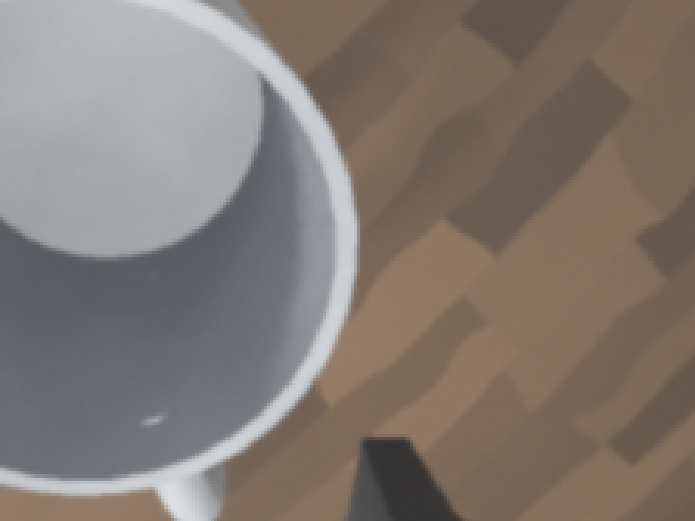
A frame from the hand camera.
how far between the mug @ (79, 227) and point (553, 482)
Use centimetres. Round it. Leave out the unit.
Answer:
18
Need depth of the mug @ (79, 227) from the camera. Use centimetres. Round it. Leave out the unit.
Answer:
22
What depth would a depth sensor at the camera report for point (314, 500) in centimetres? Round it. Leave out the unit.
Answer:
27
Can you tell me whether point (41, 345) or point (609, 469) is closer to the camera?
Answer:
point (41, 345)
